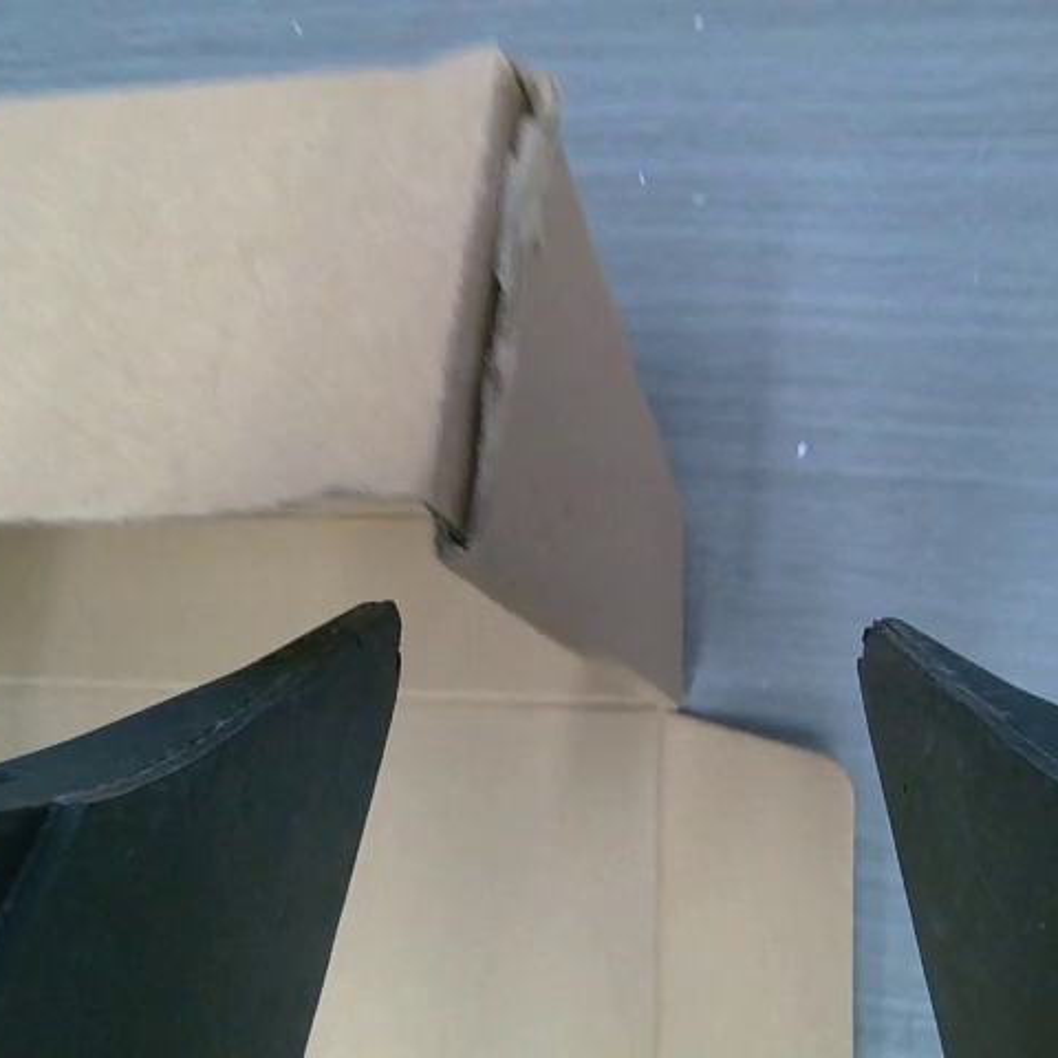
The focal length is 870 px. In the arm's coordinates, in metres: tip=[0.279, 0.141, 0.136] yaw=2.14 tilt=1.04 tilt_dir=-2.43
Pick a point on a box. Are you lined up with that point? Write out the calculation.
Box: at (283, 362)
Spot straight below the gripper: (723, 643)
Gap right in the picture ≈ -0.024 m
Gap up in the picture ≈ 0.028 m
Picture right, in the arm's axes = (cos(yaw), sin(yaw)) = (cos(2.14), sin(2.14)) = (-0.539, 0.842)
Picture up, in the arm's axes = (-sin(yaw), cos(yaw)) = (-0.842, -0.539)
Move = gap right * picture right + gap up * picture up = -0.024 * (-0.539, 0.842) + 0.028 * (-0.842, -0.539) = (-0.011, -0.035) m
Goal = tip + move = (0.279, 0.141) + (-0.011, -0.035) = (0.268, 0.106) m
Distance to move = sqrt((-0.011)^2 + (-0.035)^2) = 0.037 m
Lined up (within 0.02 m)? 0.037 >= 0.02, so no
